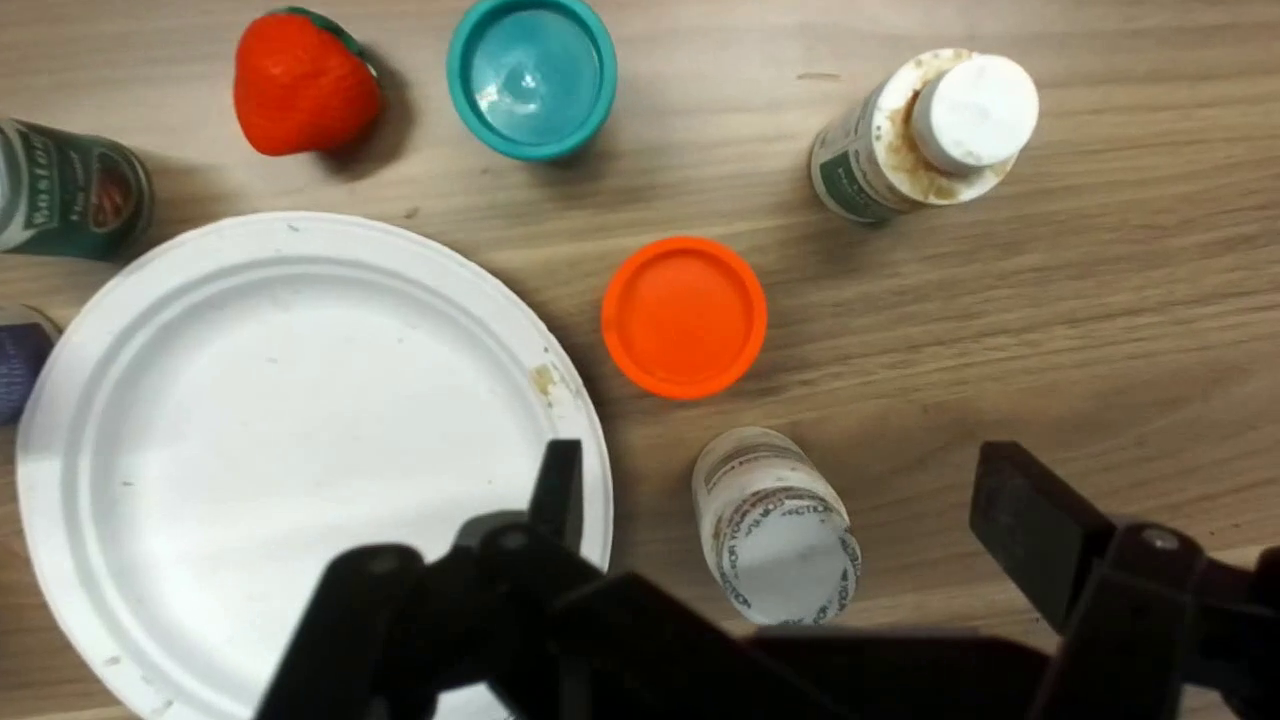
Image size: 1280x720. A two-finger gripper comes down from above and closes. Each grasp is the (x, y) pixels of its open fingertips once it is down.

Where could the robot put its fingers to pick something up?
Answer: [[598, 378], [763, 248]]

